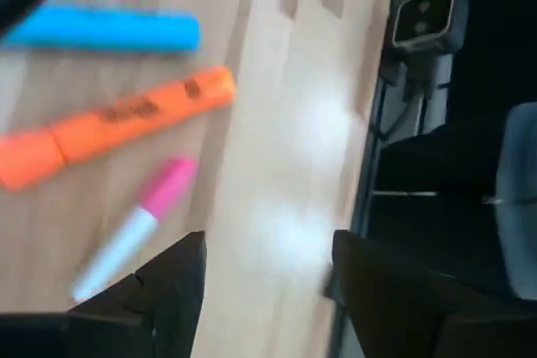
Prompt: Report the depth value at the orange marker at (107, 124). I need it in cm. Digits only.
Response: 16.3

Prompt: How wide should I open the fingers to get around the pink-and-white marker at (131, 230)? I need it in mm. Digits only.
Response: 15

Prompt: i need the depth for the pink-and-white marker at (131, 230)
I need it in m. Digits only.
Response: 0.176

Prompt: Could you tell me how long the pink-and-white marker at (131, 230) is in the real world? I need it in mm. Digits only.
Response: 95

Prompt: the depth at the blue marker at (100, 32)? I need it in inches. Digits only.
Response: 5.9

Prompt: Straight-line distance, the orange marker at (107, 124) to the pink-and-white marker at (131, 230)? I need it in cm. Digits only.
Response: 5.5

